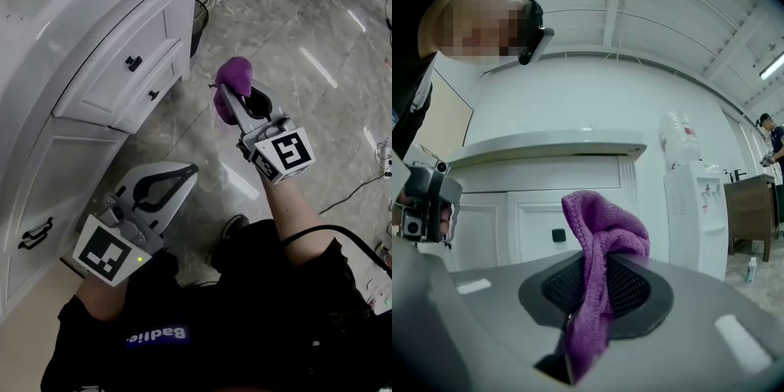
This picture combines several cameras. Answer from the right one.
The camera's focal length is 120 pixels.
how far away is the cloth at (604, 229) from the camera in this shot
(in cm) 10.1 cm
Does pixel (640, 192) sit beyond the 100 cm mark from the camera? Nope
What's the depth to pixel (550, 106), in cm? 87.7 cm
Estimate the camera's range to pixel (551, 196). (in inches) 10.9 in
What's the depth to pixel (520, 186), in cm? 28.9 cm
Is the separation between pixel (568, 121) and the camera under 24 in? Nope
